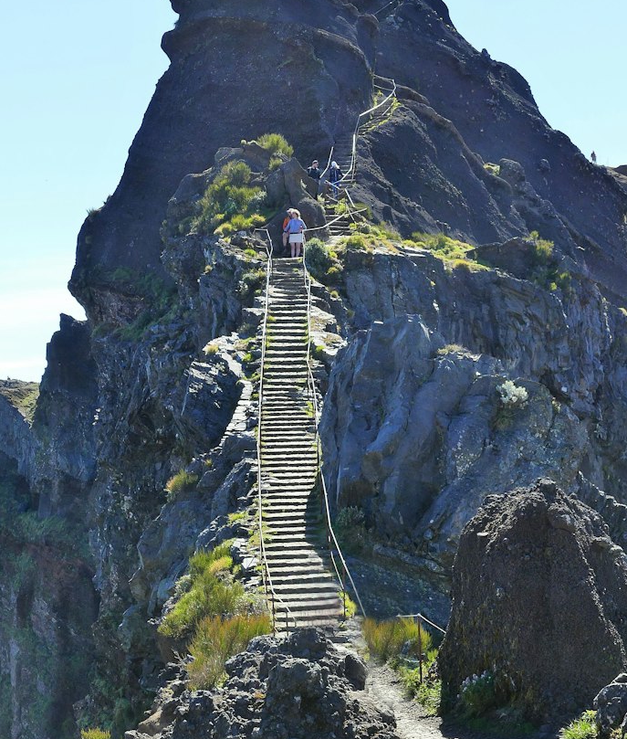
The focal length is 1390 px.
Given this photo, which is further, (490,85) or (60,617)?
(490,85)

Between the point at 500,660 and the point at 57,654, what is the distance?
4146 centimetres

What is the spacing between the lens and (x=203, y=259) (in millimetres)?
36242

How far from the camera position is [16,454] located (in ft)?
226

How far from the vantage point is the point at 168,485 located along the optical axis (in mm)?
25949

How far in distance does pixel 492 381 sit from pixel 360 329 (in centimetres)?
746

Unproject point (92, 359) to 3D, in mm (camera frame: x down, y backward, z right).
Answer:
(-412, -57381, -9076)

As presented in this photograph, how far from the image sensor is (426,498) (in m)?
21.8

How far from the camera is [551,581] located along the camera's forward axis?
524 inches

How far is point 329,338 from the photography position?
28.5 m

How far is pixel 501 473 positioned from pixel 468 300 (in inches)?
560

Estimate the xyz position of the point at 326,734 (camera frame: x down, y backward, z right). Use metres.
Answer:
(3.33, -12.63, 0.12)

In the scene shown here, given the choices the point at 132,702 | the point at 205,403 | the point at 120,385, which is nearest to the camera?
the point at 132,702

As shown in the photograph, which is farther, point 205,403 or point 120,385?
point 120,385

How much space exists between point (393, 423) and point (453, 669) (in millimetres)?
8075

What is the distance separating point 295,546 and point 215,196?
63.6 ft

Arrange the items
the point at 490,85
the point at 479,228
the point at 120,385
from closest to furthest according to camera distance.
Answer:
the point at 120,385
the point at 479,228
the point at 490,85

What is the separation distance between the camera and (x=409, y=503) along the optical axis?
21655mm

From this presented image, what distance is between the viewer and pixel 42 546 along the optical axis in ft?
188

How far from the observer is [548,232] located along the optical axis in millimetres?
56009

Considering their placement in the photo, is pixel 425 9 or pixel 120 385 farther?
pixel 425 9

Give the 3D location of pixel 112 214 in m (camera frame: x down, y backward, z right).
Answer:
(-5.53, -49.76, -7.15)

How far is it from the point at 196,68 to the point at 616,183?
32.2 metres
